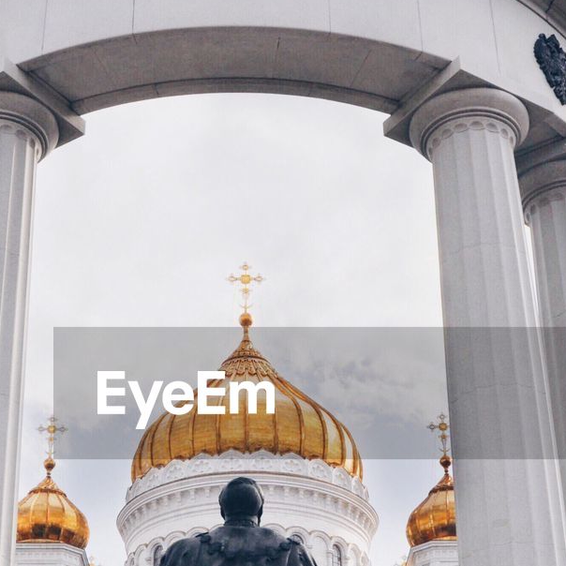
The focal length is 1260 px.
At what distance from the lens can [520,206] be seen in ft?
55.2

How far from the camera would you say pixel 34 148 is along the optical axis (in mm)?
16992

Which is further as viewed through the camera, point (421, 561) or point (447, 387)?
point (421, 561)

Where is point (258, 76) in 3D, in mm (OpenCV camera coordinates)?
(-345, -2805, 17559)

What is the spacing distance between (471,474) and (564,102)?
605cm

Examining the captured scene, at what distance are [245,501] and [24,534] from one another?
59479 mm

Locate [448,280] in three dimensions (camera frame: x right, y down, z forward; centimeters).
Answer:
(207, -2, 1597)

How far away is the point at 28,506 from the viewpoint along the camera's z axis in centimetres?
6740

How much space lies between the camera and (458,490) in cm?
1477

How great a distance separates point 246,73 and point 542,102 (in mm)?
4021

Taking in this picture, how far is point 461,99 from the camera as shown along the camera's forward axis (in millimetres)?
16825

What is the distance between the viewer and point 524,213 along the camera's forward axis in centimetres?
1891

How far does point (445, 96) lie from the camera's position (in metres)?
16.9

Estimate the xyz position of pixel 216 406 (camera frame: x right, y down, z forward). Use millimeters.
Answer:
(-3031, 5656, 57747)

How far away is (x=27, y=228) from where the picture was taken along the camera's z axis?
1619 centimetres

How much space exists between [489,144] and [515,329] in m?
2.69

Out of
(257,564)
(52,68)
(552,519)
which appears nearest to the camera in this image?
(257,564)

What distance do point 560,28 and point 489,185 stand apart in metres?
3.75

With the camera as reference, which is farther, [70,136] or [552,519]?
[70,136]

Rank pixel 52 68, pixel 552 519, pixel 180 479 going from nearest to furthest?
pixel 552 519 < pixel 52 68 < pixel 180 479

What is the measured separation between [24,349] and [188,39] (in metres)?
4.59

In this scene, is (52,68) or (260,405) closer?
(52,68)

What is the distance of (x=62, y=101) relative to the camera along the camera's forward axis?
1739 centimetres
